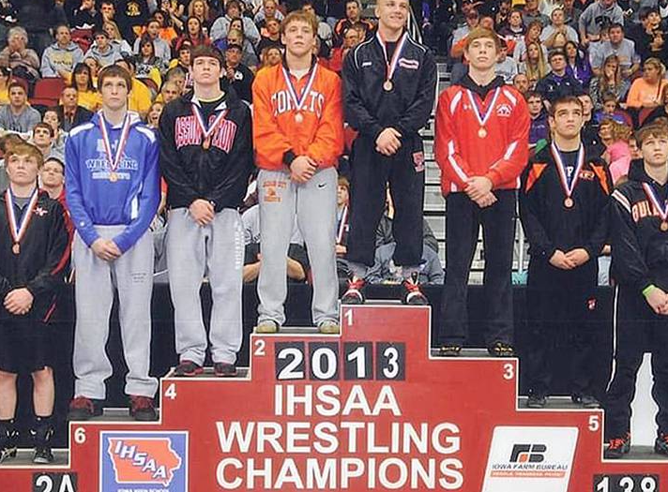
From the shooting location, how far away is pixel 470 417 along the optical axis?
700cm

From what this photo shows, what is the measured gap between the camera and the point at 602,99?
39.6 feet

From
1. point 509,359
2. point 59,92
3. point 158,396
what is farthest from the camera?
point 59,92

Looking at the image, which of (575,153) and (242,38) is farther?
(242,38)

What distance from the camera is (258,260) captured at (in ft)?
27.1

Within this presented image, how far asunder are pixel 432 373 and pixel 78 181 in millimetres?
2211

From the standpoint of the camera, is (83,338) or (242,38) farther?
(242,38)

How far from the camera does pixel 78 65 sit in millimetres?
11755

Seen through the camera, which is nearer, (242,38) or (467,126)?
(467,126)

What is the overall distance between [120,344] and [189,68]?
4.55m

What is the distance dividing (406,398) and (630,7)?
365 inches

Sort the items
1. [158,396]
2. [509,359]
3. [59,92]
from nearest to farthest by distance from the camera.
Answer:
[509,359]
[158,396]
[59,92]

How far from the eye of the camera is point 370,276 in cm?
799

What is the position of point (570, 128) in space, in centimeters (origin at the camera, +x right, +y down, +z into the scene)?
(135, -67, 729)

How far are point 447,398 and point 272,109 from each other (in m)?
1.85

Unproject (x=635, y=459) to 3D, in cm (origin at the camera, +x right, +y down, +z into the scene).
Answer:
(166, 117, 704)

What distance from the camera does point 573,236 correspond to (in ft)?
23.7

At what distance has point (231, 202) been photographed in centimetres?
708

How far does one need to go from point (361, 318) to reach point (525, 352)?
137 cm

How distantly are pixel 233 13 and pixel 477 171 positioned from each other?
280 inches

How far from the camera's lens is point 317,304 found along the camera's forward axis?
716 cm

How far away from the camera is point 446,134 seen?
23.6ft

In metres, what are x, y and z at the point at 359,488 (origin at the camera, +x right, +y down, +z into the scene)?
(0.14, 1.33, 7.01)
